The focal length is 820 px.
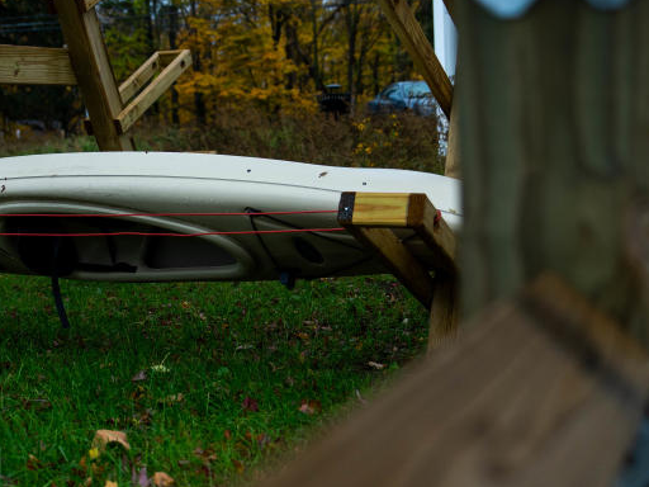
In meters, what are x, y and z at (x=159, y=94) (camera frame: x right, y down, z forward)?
(-1.02, -0.92, 4.99)

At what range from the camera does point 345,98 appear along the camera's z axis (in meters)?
21.2

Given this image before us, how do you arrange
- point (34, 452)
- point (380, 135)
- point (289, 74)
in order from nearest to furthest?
point (34, 452), point (380, 135), point (289, 74)

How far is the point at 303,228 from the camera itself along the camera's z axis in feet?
9.80

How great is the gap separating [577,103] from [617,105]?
31 mm

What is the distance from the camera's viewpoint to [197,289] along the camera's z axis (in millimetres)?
5608

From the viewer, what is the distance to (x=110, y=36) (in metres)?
24.7

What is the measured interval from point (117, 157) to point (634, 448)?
2838 millimetres

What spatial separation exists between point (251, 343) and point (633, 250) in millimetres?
3550

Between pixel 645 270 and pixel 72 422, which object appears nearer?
pixel 645 270

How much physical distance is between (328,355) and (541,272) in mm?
3183

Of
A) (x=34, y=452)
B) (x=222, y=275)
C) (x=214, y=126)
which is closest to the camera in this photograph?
(x=34, y=452)

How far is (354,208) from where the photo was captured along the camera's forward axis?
8.12 feet

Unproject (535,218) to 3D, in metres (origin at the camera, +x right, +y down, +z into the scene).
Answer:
(0.18, -0.02, 0.71)

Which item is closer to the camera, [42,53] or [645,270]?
[645,270]

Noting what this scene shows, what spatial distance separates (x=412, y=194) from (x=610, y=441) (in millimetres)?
1867

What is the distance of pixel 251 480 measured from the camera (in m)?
2.34

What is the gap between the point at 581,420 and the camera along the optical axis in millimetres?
620

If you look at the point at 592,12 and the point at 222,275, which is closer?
the point at 592,12

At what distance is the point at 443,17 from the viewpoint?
10.7 metres

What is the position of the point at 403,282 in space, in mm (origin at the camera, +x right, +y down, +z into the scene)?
(277, 136, 2893)

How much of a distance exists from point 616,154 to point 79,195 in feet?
8.99

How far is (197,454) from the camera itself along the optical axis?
8.46ft
